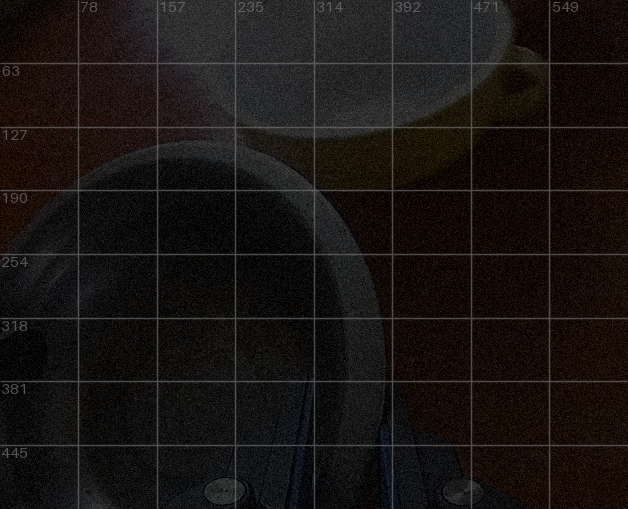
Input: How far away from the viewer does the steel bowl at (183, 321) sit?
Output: Approximately 0.174 m.
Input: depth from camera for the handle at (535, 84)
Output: It's roughly 0.167 m from the lens.
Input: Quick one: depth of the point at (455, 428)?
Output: Somewhere near 0.146 m.
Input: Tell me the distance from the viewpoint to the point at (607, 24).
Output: About 0.214 m from the camera.
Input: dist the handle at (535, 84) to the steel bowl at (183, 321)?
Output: That's roughly 0.150 m.
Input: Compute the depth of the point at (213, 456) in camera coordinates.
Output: Depth: 0.153 m.
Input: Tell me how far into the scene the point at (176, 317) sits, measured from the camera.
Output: About 0.174 m.
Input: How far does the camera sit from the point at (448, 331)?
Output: Approximately 0.162 m.
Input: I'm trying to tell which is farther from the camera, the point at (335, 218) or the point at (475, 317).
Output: The point at (475, 317) is further.
